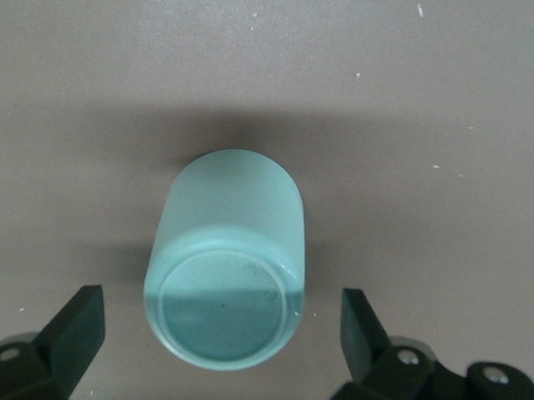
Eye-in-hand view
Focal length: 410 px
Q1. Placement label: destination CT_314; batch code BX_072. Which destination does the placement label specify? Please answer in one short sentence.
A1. The specified destination is CT_314.

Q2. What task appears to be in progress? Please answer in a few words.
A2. Reaching to grasp a cup.

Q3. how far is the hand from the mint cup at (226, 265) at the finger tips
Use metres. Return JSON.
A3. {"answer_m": 0.037}

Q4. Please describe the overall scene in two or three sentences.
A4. A pale turquoise cup rests on a plain grey surface marked with a few small white specks. Two black gripper fingers extend into view from the lower left and lower right, on either side of the cup. Soft shadows fall on the surface around the cup.

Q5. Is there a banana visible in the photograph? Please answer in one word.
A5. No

